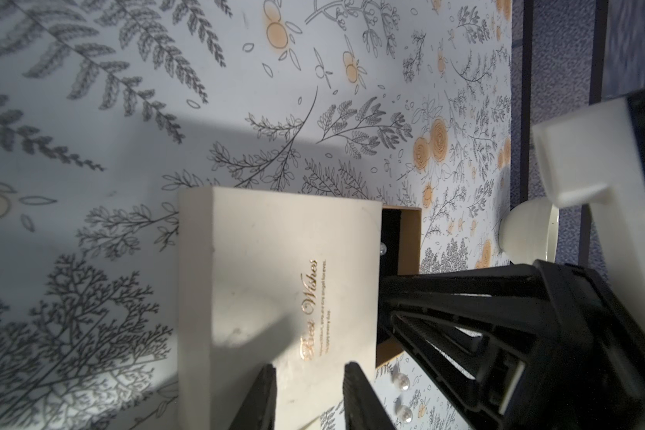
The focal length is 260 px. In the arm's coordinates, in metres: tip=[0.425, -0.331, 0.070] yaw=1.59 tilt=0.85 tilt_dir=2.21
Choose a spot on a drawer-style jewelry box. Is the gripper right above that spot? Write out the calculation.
Drawer-style jewelry box: at (277, 296)
Spot straight below the gripper: (289, 364)
Offset right in the picture ≈ -0.006 m
Offset up in the picture ≈ 0.026 m
Picture right, in the arm's axes = (cos(yaw), sin(yaw)) = (cos(1.59), sin(1.59)) = (-0.019, 1.000)
Picture up, in the arm's axes = (-sin(yaw), cos(yaw)) = (-1.000, -0.019)
Move = offset right × picture right + offset up × picture up = -0.006 × (-0.019, 1.000) + 0.026 × (-1.000, -0.019) = (-0.026, -0.006) m
New position = tip + move = (0.425, -0.331) + (-0.026, -0.006) = (0.399, -0.337) m
Distance to move = √((-0.026)² + (-0.006)²) = 0.027 m
Lined up (within 0.02 m)? 0.027 ≥ 0.02, so no
